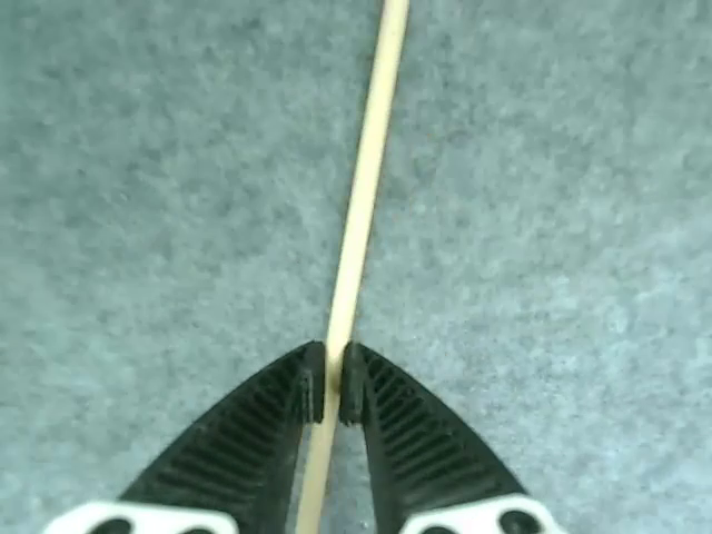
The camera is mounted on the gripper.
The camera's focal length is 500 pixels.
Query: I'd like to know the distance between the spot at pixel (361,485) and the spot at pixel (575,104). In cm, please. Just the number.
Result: 12.8
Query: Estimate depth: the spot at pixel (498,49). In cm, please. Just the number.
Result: 14.3
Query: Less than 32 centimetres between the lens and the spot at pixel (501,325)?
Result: Yep.
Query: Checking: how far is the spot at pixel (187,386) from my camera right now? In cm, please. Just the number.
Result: 15.0
